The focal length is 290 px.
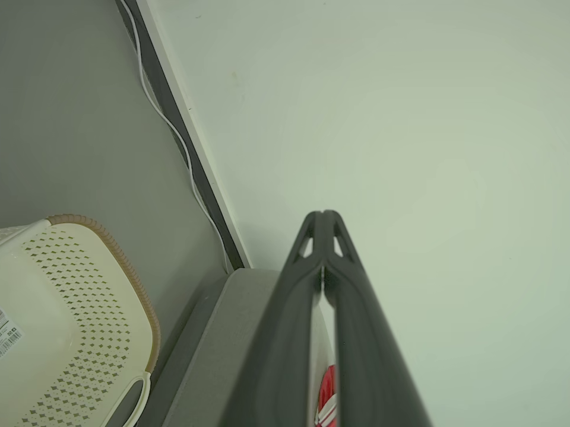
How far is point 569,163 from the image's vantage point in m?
0.522

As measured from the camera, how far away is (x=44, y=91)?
1.498 feet

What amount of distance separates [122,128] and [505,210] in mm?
841

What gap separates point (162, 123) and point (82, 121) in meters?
0.202

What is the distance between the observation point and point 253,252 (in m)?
0.963

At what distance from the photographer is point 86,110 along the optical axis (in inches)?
20.75

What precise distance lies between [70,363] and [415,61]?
0.768 metres

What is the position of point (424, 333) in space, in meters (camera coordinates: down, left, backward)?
(0.397, -0.458, -0.933)

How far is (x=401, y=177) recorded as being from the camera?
648 mm

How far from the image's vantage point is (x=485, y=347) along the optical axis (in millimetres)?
875

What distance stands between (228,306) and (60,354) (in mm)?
318

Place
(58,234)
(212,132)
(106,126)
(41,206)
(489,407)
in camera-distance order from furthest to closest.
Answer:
1. (489,407)
2. (212,132)
3. (106,126)
4. (41,206)
5. (58,234)

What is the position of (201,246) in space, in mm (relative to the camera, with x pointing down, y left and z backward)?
(93, 234, -859)

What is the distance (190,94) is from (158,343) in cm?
50.5

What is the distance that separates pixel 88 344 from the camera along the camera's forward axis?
0.501 m

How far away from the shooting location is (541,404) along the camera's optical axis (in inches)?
33.75

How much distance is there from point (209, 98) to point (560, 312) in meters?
1.046

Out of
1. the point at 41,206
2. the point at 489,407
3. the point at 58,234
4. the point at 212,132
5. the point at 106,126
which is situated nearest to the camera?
the point at 58,234

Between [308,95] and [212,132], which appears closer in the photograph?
[308,95]

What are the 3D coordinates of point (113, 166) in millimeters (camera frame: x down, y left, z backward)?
(-91, 328, -587)

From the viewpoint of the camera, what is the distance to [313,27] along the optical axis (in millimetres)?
506

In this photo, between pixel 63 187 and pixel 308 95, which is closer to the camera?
pixel 63 187

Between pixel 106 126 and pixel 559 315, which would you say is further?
pixel 559 315
